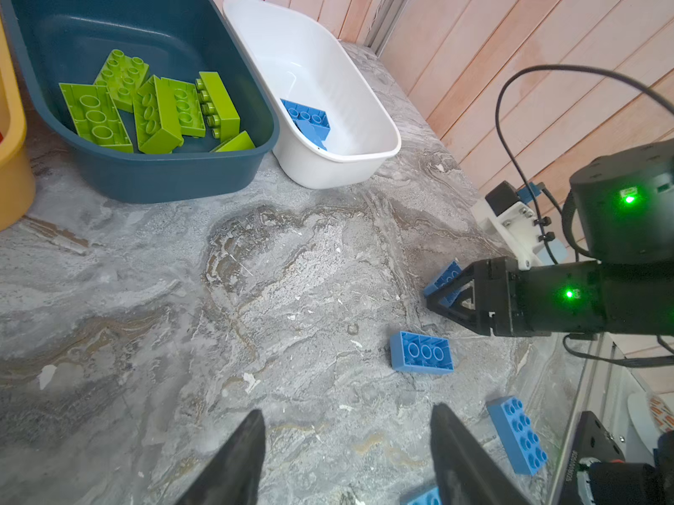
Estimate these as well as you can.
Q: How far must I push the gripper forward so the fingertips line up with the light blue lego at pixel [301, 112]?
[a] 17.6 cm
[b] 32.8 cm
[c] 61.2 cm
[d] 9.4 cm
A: [b] 32.8 cm
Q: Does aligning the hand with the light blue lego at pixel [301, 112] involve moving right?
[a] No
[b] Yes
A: [a] No
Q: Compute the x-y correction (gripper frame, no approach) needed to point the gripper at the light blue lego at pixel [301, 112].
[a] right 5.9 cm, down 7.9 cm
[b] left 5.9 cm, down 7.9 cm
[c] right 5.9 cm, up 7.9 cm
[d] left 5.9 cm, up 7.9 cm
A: [d] left 5.9 cm, up 7.9 cm
